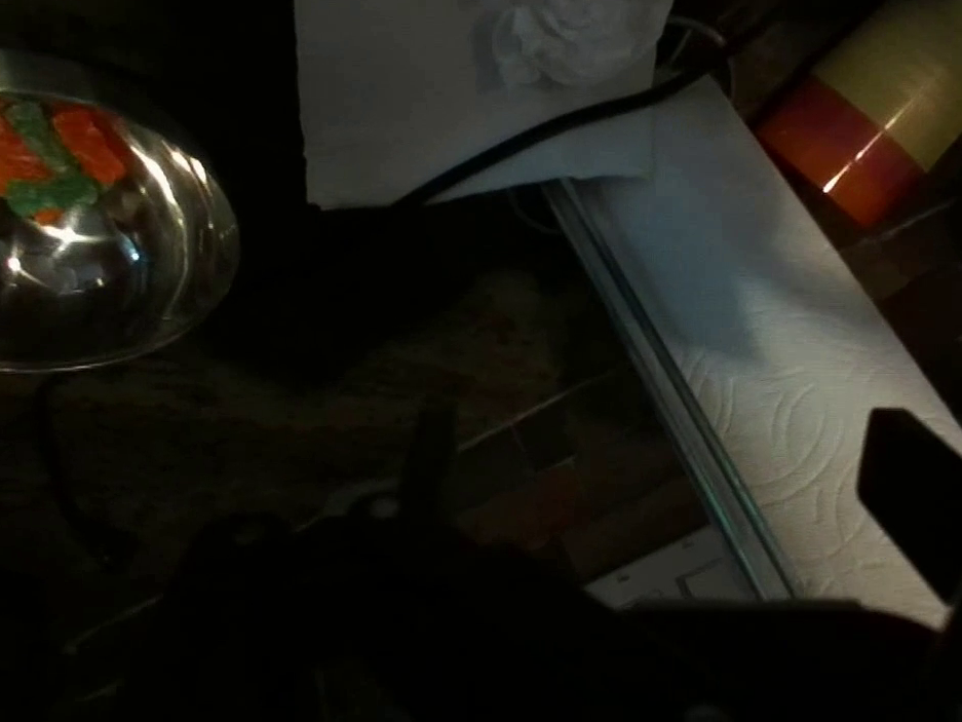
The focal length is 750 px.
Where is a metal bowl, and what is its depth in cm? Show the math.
Location: (58, 251)
Endpoints: (45, 57), (45, 372)
Apparent size = 372 - 57 = 315 px
Physical size ≈ 10.7 cm
Distance = focal length * physical size / apparent size = 750 * 10.7 / 315 = 25.5 cm
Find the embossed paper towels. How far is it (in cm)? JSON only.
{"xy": [776, 363], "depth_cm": 25.0}
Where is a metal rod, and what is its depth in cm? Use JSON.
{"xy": [674, 383], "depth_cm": 25.7}
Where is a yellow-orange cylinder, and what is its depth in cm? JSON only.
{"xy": [909, 107], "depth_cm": 33.4}
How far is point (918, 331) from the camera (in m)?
0.51
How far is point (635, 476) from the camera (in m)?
0.52
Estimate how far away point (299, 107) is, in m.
0.29
